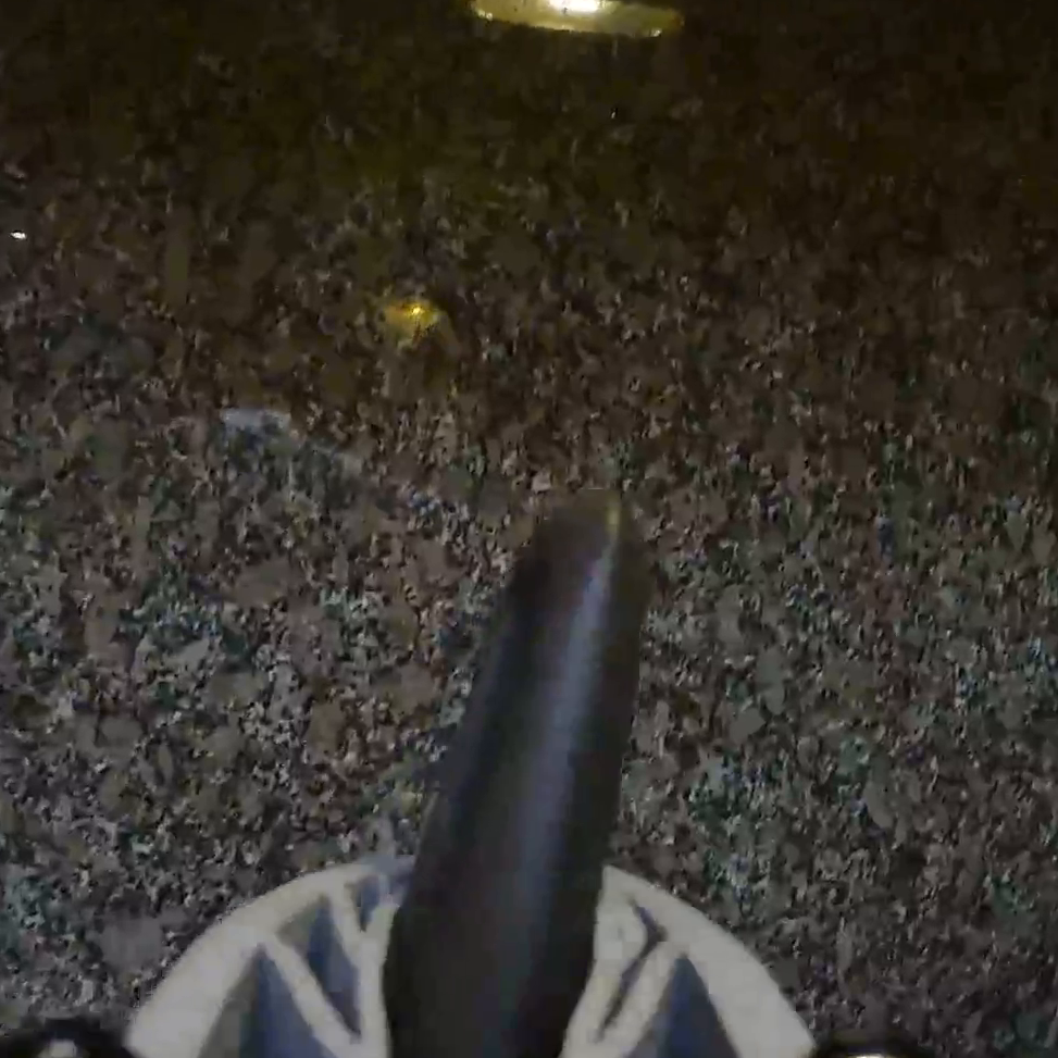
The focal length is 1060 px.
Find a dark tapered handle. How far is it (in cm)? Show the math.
Location: (487, 954)
Opposite edges: (410, 881), (593, 924)
Size in pixels = √((593 − 410)² + (924 − 881)²) = 188 px
Physical size ≈ 1.9 cm
Depth = focal length × physical size ÷ size in pixels = 1060 × 1.9 ÷ 188 = 10.7 cm
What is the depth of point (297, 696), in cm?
45.4
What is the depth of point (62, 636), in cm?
43.6
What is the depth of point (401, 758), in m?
0.463
